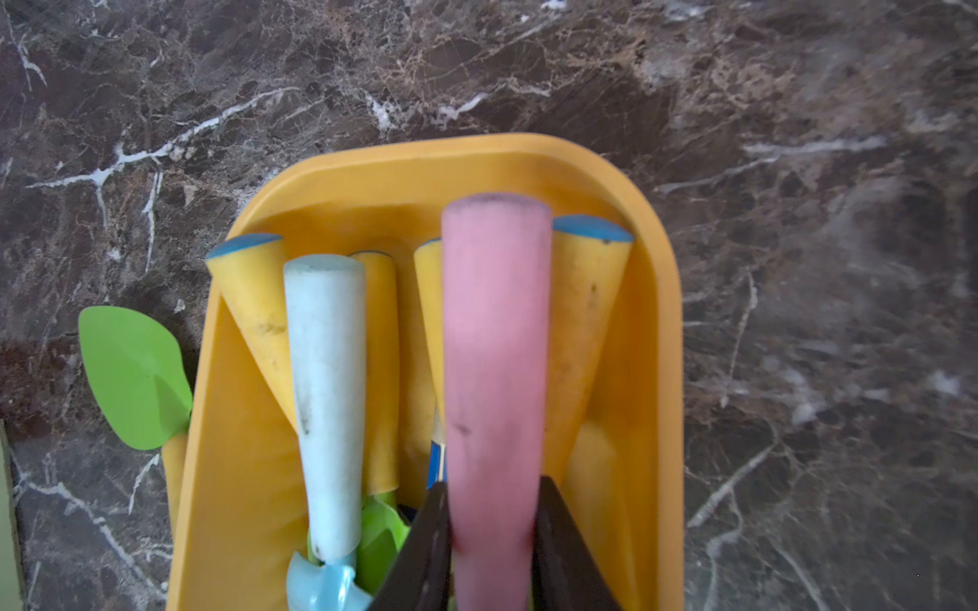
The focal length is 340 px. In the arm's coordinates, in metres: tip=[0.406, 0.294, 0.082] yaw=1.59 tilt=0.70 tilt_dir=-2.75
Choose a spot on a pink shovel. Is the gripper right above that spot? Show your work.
Pink shovel: pixel (497, 344)
Spot straight below the gripper: (486, 501)
Error right in the picture ≈ 0.012 m
Error up in the picture ≈ 0.039 m
Picture right, in the arm's axes = (cos(yaw), sin(yaw)) = (cos(1.59), sin(1.59)) = (-0.019, 1.000)
Picture up, in the arm's axes = (-sin(yaw), cos(yaw)) = (-1.000, -0.019)
Move = error right * picture right + error up * picture up = 0.012 * (-0.019, 1.000) + 0.039 * (-1.000, -0.019) = (-0.039, 0.011) m
Target = tip + move = (0.406, 0.294) + (-0.039, 0.011) = (0.367, 0.305) m
Distance to move = sqrt((-0.039)^2 + 0.011^2) = 0.041 m
Lined up (within 0.02 m)? 0.041 >= 0.02, so no
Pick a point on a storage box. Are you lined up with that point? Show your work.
Storage box: pixel (668, 317)
Spot straight below the gripper: (486, 501)
Error right in the picture ≈ 0.049 m
Error up in the picture ≈ 0.046 m
Picture right, in the arm's axes = (cos(yaw), sin(yaw)) = (cos(1.59), sin(1.59)) = (-0.019, 1.000)
Picture up, in the arm's axes = (-sin(yaw), cos(yaw)) = (-1.000, -0.019)
Move = error right * picture right + error up * picture up = 0.049 * (-0.019, 1.000) + 0.046 * (-1.000, -0.019) = (-0.047, 0.048) m
Target = tip + move = (0.406, 0.294) + (-0.047, 0.048) = (0.359, 0.342) m
Distance to move = sqrt((-0.047)^2 + 0.048^2) = 0.067 m
Lined up (within 0.02 m)? 0.067 >= 0.02, so no
